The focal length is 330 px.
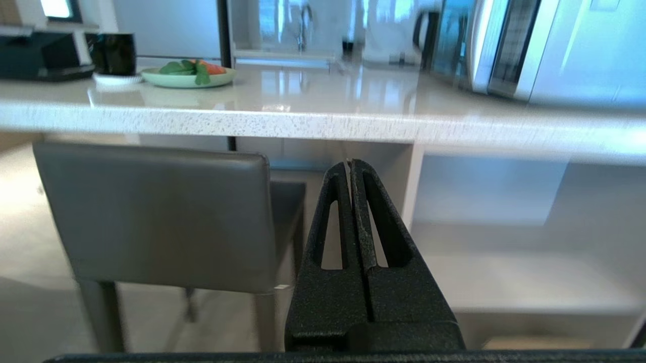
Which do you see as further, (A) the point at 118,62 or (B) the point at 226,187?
(A) the point at 118,62

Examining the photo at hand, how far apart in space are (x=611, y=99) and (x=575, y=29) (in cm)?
16.8

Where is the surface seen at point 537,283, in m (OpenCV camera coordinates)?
(0.515, 0.245, 0.777)

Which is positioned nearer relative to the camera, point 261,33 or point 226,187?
point 226,187

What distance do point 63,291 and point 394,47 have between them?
2.23 meters

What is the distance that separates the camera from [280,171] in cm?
255.0

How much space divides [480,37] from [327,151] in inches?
75.33

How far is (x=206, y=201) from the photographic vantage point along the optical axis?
0.52 m

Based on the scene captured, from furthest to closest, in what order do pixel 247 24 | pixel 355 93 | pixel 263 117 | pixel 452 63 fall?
pixel 247 24, pixel 452 63, pixel 355 93, pixel 263 117

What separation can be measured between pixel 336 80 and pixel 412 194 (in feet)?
1.27

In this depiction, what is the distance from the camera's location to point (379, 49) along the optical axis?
219.6 cm

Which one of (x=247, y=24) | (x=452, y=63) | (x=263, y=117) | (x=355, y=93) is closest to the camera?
(x=263, y=117)

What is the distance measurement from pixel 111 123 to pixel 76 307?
3.650 feet

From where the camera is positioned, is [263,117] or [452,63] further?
[452,63]

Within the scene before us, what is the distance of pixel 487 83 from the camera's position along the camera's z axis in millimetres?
695

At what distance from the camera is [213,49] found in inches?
84.17

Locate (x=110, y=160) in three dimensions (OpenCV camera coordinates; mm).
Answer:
(-332, -34, 500)

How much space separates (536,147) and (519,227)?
0.59 metres

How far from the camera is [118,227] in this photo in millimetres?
552

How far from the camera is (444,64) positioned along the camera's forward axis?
909mm

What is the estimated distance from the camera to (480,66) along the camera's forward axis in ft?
2.24

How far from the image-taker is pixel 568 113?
56.2 cm

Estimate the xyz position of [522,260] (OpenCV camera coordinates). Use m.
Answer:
(0.523, 0.209, 0.853)
